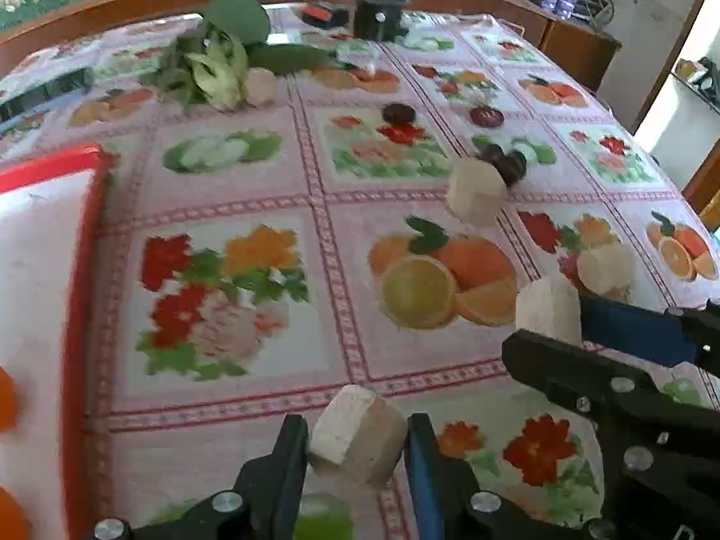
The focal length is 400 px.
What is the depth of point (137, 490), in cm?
13.9
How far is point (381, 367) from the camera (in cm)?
18.4
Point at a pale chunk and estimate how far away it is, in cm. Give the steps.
Position in the image: (358, 444)
Edge pixels: (342, 479), (373, 391)
Size in the image = sqrt((373 - 342)^2 + (479 - 391)^2) = 93 px
True size ≈ 2.6 cm
Depth = focal length * true size / size in the image = 400 * 2.6 / 93 = 11.2 cm
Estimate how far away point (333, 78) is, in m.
0.329
